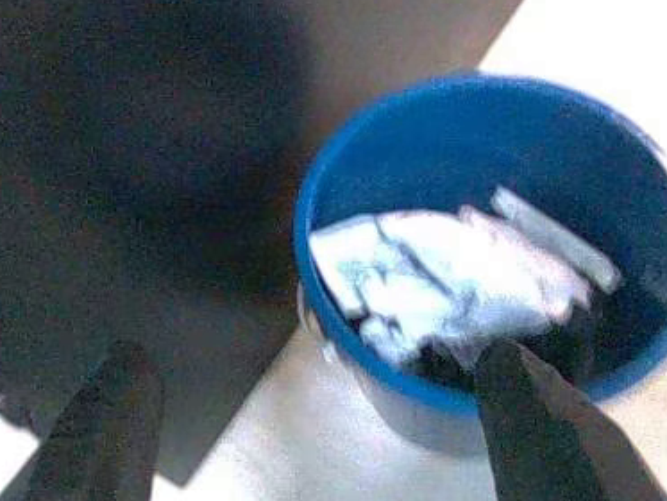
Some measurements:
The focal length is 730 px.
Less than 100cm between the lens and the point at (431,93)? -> yes
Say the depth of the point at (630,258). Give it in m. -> Somewhere near 0.573m.
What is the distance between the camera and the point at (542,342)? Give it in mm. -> Maybe 557mm.
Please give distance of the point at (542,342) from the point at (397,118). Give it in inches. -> Roughly 7.9in in a straight line.
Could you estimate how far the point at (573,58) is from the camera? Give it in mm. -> Maybe 863mm.
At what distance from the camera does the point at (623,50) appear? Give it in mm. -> About 866mm.
